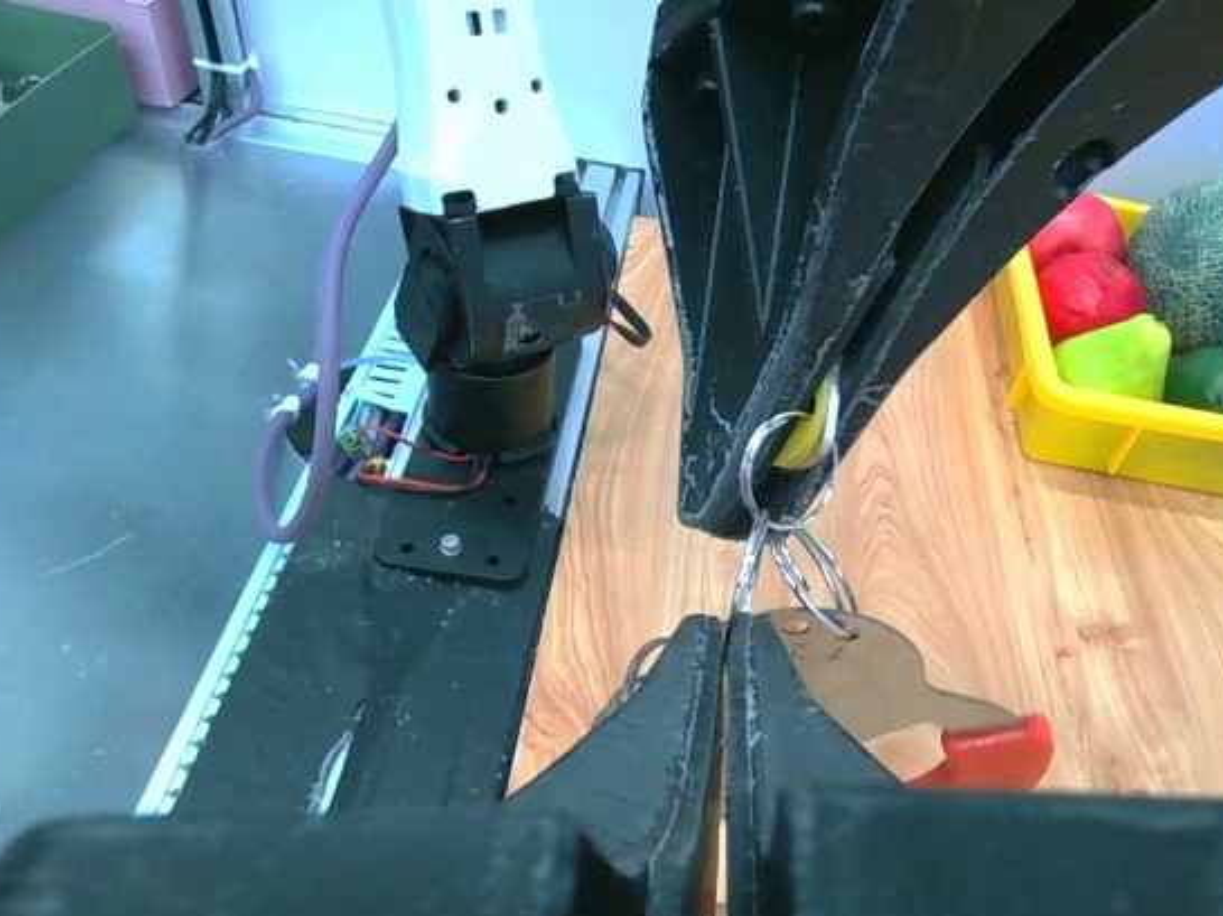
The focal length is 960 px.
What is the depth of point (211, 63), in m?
0.661
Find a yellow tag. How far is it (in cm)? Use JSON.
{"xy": [803, 449], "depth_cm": 14.9}
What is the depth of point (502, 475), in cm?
49.1
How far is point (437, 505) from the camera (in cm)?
47.1
